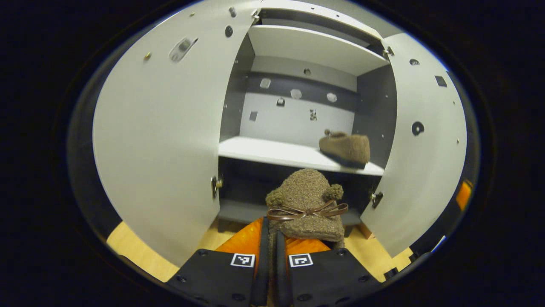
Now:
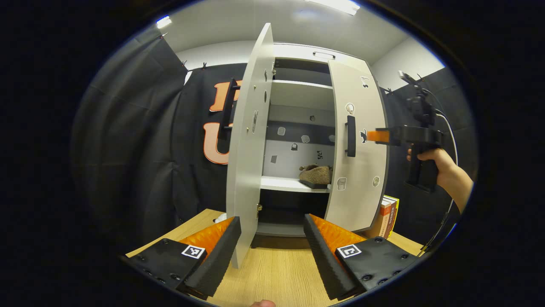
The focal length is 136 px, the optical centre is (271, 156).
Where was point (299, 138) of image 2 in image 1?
[288, 93]
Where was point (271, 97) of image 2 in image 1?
[254, 43]
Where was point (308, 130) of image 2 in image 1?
[300, 84]
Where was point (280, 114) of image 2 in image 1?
[267, 65]
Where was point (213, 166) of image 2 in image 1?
hidden
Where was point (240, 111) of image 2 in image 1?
moved
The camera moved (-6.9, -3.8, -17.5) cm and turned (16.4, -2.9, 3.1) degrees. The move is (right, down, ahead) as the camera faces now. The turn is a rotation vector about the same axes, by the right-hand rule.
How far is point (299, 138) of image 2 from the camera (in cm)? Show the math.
In image 1: (288, 93)
Lens distortion: too large to triangulate
Estimated depth ≈ 74.6 cm
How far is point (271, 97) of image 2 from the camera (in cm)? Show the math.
In image 1: (254, 43)
Lens distortion: too large to triangulate
Estimated depth ≈ 64.7 cm
